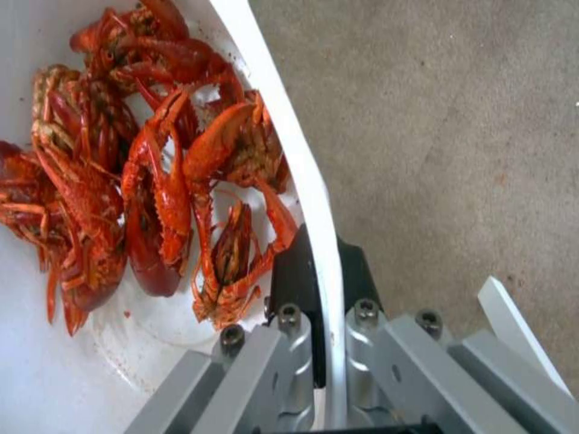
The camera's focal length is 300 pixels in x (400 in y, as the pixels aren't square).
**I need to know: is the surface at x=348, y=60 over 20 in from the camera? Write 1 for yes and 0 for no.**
1

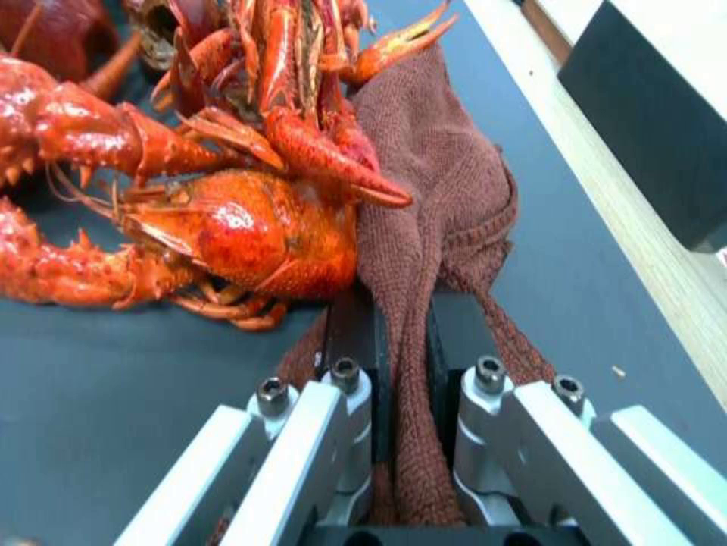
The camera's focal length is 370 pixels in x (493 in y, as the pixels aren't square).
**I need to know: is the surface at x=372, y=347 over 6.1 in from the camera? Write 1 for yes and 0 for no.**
0

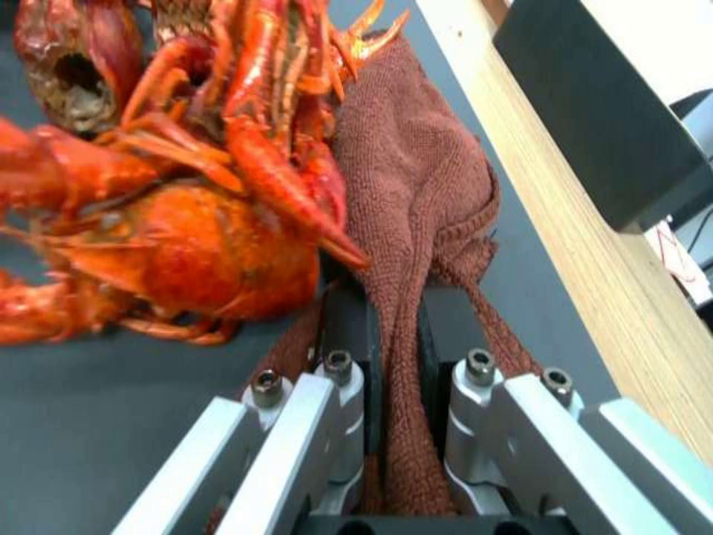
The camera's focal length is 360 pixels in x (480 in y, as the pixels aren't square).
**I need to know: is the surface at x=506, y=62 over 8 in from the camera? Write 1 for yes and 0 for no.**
1

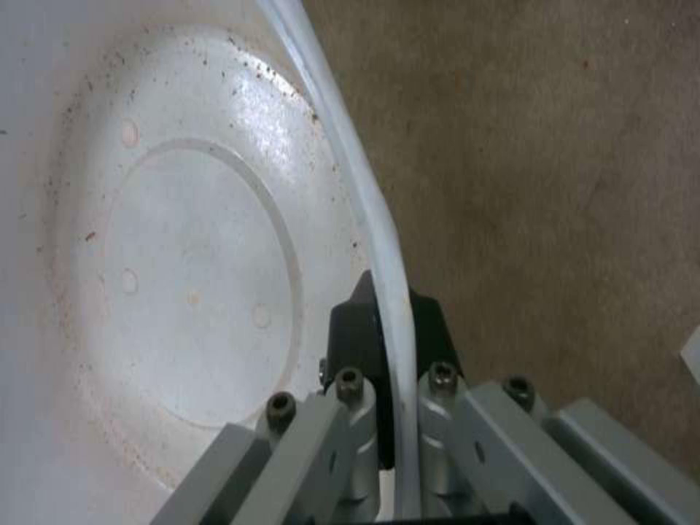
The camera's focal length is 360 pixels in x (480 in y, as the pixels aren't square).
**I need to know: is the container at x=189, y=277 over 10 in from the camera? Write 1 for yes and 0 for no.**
0

